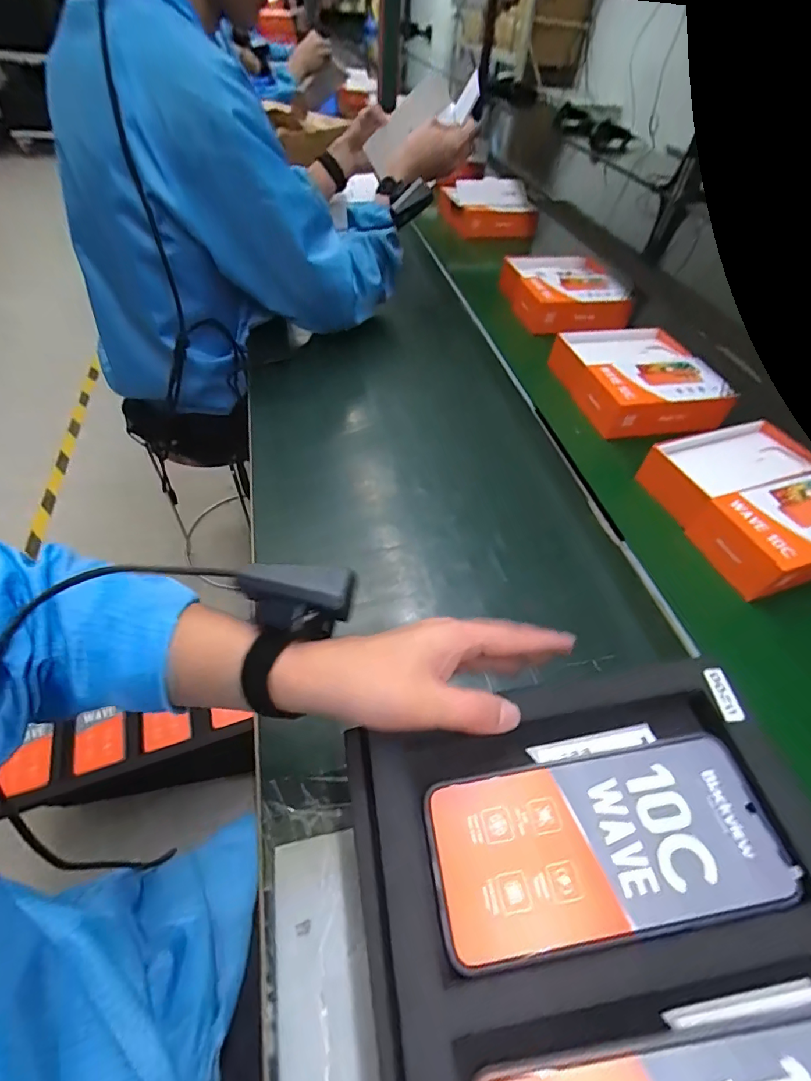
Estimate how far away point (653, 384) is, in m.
0.674
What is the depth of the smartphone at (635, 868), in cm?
23.9
